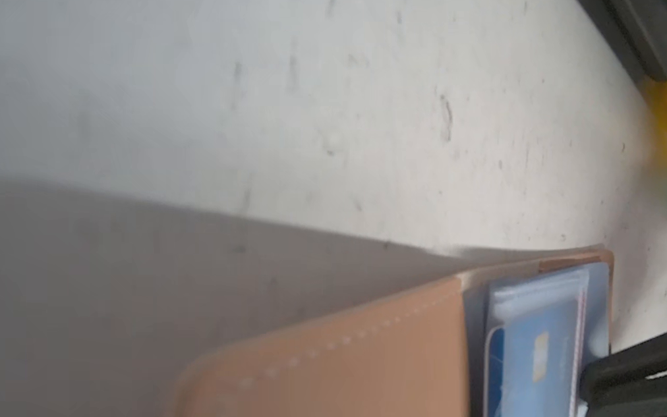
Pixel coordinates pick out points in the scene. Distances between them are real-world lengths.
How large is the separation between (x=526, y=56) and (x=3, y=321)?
0.10m

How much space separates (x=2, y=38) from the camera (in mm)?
50

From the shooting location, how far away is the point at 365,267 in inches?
2.91

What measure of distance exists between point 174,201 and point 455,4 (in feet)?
0.19

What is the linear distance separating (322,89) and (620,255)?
15.5 centimetres

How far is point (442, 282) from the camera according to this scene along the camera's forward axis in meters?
0.08

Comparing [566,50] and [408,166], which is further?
[566,50]

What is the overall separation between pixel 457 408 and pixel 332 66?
61mm

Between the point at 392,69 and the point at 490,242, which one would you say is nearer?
the point at 392,69

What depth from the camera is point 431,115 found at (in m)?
0.08

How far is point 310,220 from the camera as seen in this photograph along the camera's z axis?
6.7 cm

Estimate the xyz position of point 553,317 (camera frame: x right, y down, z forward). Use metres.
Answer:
(0.059, 0.028, 0.107)

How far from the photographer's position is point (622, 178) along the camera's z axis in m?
0.15

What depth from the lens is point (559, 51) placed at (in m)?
0.11

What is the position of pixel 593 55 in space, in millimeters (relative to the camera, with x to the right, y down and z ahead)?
(80, -45, 125)

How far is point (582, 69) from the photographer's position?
0.12m

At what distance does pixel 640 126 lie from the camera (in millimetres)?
167

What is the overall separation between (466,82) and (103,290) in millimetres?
66

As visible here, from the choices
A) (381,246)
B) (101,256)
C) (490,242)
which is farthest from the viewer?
(490,242)

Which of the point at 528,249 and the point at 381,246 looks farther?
the point at 528,249

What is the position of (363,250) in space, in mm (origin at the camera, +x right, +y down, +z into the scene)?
(5, 7, 73)

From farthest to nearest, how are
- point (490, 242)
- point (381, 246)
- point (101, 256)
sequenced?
1. point (490, 242)
2. point (381, 246)
3. point (101, 256)

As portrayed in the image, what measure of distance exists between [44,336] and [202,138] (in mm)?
24
